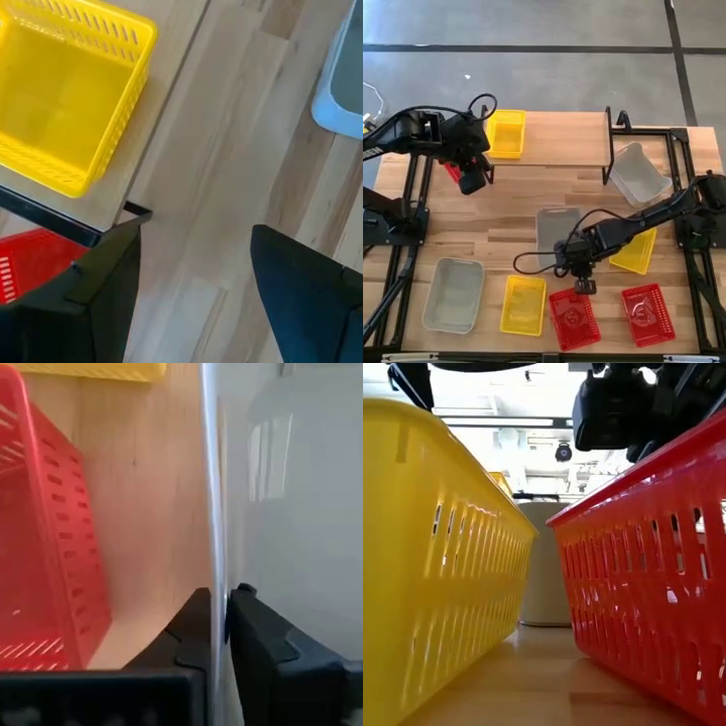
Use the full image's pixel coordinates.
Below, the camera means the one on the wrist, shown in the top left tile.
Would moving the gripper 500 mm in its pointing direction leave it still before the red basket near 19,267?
Nope
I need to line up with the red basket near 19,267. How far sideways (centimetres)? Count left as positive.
19.7
